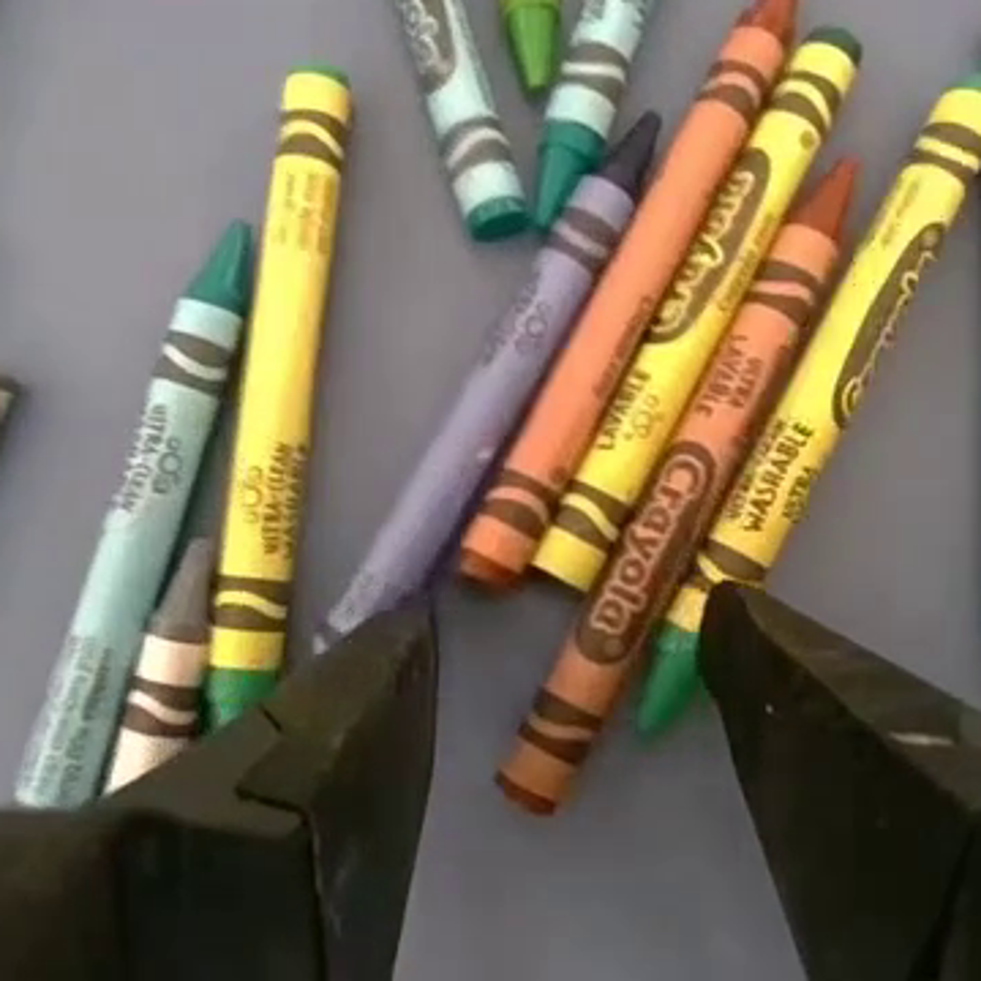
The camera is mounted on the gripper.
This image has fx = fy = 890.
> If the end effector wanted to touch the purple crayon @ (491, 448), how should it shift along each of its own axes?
0.5 inches left / 0.8 inches up / 0.4 inches forward.
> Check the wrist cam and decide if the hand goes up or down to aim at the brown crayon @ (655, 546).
Up.
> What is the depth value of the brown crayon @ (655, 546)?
4.2 inches.
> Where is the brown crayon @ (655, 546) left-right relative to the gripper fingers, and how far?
0.3 inches right.
